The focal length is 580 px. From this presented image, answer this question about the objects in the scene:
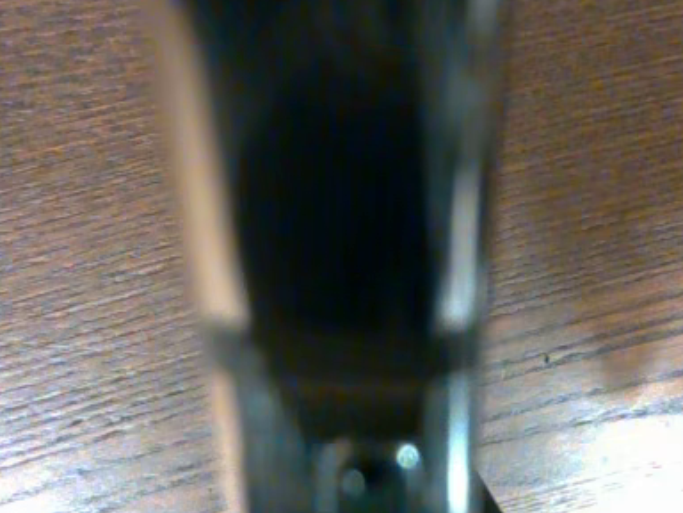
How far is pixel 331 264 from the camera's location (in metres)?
0.12

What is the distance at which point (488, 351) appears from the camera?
122 mm

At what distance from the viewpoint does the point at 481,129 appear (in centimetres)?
11.1

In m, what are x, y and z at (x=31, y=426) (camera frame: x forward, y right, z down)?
(0.121, -0.061, 0.033)

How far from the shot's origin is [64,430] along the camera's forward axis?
0.12m

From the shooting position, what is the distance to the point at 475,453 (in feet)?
0.41

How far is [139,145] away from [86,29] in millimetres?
21

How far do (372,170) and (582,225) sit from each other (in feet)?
0.15

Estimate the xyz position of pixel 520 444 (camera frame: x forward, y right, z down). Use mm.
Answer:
(126, 40, 42)

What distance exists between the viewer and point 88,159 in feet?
0.36

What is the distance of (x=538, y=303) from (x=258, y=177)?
0.207 feet

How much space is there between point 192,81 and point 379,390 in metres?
0.07

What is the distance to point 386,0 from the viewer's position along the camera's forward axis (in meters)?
0.10

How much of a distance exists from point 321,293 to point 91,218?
45mm

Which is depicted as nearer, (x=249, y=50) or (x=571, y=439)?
(x=249, y=50)

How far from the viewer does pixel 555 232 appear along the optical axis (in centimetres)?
11.7

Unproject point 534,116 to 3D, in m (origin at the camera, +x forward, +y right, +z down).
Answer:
(0.112, 0.039, -0.028)

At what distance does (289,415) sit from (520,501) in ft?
0.19

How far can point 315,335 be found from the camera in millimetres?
119
